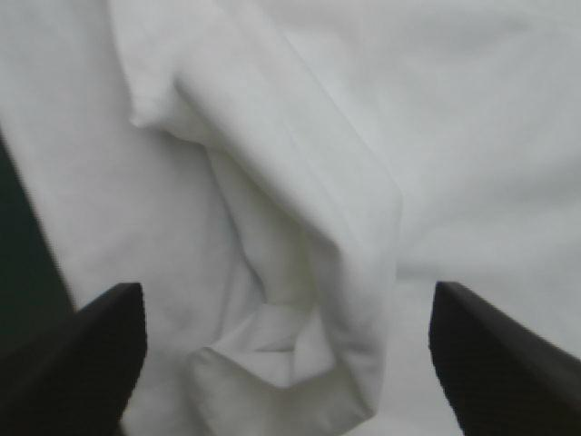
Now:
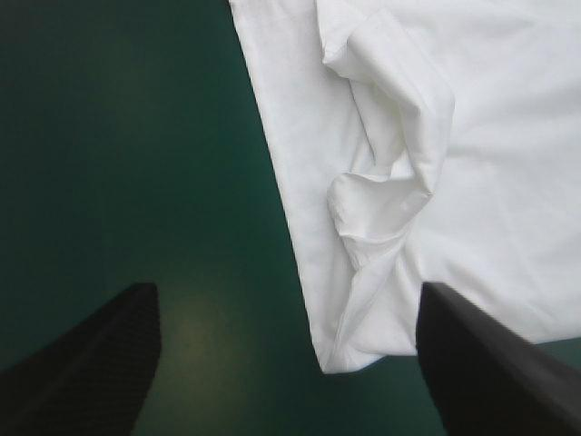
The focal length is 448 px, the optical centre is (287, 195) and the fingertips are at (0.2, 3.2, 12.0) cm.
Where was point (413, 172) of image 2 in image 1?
[335, 359]
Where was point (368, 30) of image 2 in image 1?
[216, 60]
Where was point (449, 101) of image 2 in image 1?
[394, 208]
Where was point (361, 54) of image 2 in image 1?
[210, 118]
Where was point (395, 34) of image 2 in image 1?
[274, 60]
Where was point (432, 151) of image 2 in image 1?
[370, 328]
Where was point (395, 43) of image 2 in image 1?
[278, 86]
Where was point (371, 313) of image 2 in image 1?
out of view
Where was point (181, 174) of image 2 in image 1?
out of view
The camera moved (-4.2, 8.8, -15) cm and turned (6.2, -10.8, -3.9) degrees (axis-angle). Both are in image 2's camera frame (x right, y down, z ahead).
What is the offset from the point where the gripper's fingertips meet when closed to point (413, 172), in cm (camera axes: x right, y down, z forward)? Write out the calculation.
In image 1: (335, 359)
Lens distortion: small
Without the rotation = (335, 359) rotated by (-6.2, 10.8, 3.9) degrees = (414, 430)
Disparity in y = 430 - 172 = 258 px
Pixels from centre = 430 - 195 = 235 px
Depth = (focal length × move down - pixels from centre × move ahead) / disparity = (448 × 8.8 - 235 × (-15)) / 258 = (3942.4 - (-3525)) / 258 = 7467.4 / 258 = 28.9 cm
Right of the camera = (x - centre x) × depth / focal length = (413 - 287) × 28.9 / 448 = 8.1 cm
Down from the camera = (y - centre y) × depth / focal length = (172 - 195) × 28.9 / 448 = -1.5 cm
From the fingertips = (right, down, depth) - fingertips = (8.1, -1.5, 28.9) - (0.2, 3.2, 12.0) = (7.9, -4.7, 16.9) cm
If I closed now, would that point be between the fingertips? no
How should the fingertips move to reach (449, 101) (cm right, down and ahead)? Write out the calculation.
In image 1: (394, 208)
Lens distortion: small
Without the rotation = (394, 208) rotated by (-6.2, 10.8, 3.9) degrees = (487, 270)
Disparity in y = 270 - 101 = 169 px
Pixels from centre = 270 - 195 = 75 px
Depth = (focal length × move down - pixels from centre × move ahead) / disparity = (448 × 8.8 - 75 × (-15)) / 169 = (3942.4 - (-1125)) / 169 = 5067.4 / 169 = 30.0 cm
Right of the camera = (x - centre x) × depth / focal length = (449 - 287) × 30.0 / 448 = 10.8 cm
Down from the camera = (y - centre y) × depth / focal length = (101 - 195) × 30.0 / 448 = -6.3 cm
From the fingertips = (right, down, depth) - fingertips = (10.8, -6.3, 30.0) - (0.2, 3.2, 12.0) = (10.6, -9.5, 18.0) cm
If I closed now, would that point be between the fingertips? no
